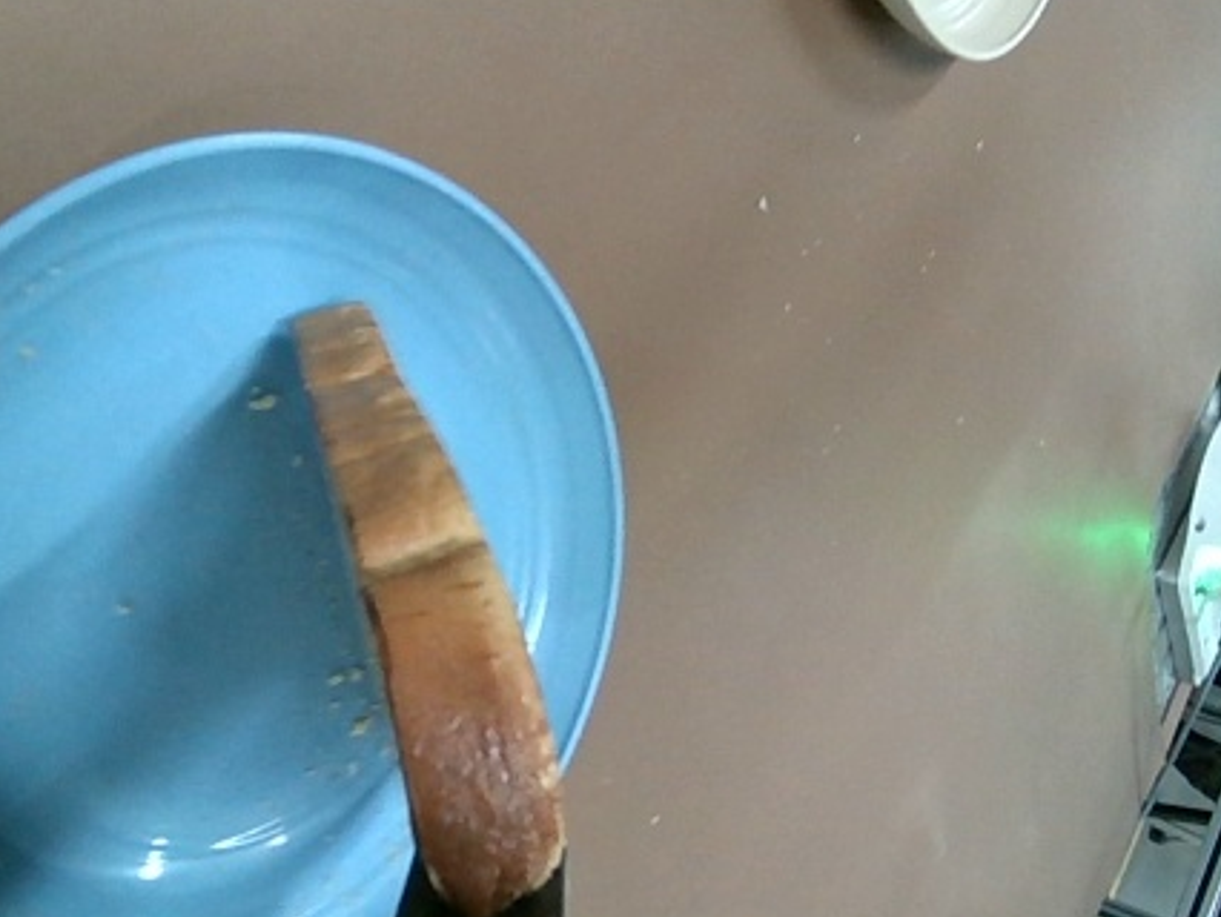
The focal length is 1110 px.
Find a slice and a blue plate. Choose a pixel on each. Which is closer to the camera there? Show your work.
Slice: at (419, 611), depth ≈ 14.5 cm
Blue plate: at (64, 640), depth ≈ 21.3 cm
Comparison: 14.5 < 21.3
Closer to the camera: slice
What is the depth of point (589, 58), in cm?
30.9
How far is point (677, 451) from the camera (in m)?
0.366
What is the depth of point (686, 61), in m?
0.340
